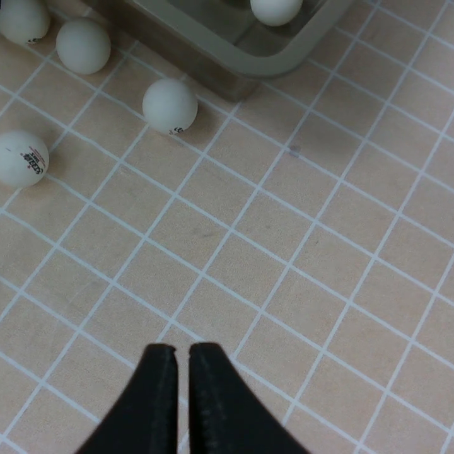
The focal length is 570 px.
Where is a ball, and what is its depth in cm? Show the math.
Location: (17, 153)
Edges: (18, 130), (18, 187)
Size in the image = 187 - 130 = 57 px
Physical size ≈ 3.8 cm
Distance = focal length · physical size / size in the image = 570 · 3.8 / 57 = 38.0 cm
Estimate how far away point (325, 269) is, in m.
0.40
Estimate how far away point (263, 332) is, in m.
0.39
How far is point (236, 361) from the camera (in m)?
0.38
